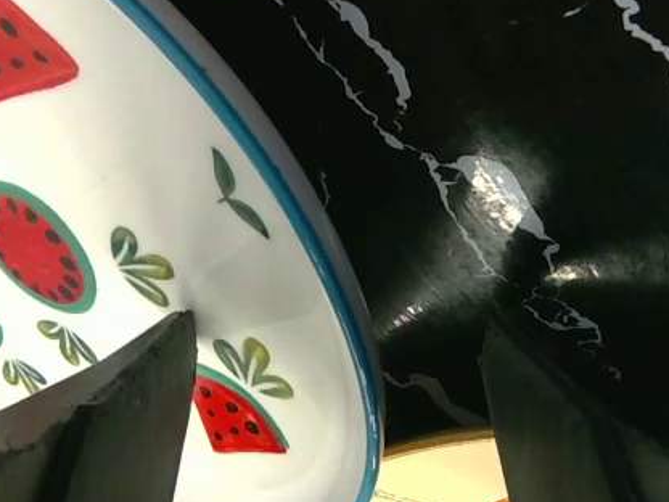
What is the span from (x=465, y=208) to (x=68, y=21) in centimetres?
8.8

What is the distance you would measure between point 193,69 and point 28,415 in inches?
2.19

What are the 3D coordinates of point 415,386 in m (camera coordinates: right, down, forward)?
(0.024, 0.040, 0.184)

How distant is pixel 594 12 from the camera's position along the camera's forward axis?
108 mm

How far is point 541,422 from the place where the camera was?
3.88 inches

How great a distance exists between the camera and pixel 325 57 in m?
0.131

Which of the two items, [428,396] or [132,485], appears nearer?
[132,485]

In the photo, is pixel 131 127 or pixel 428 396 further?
pixel 428 396

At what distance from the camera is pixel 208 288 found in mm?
140

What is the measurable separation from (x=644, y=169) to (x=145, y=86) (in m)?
0.096

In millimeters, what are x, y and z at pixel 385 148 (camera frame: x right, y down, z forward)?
(11, -23, 139)

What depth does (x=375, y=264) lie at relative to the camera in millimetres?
161

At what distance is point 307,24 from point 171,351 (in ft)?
0.233

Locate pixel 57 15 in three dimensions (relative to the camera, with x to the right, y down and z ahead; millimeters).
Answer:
(-49, -42, 112)

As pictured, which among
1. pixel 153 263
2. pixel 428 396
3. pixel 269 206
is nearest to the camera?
pixel 269 206

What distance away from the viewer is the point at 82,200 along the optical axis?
14.3 cm

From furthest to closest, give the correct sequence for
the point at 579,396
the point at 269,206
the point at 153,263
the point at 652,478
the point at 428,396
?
the point at 428,396 > the point at 153,263 > the point at 269,206 > the point at 579,396 > the point at 652,478

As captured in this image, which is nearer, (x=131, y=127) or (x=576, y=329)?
(x=131, y=127)

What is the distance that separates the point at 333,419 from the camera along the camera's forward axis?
14.2 cm

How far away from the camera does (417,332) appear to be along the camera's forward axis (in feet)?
0.559

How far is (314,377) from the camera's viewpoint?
0.452 ft

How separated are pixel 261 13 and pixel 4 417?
0.089 metres

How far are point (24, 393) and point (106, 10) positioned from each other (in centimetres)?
16.2
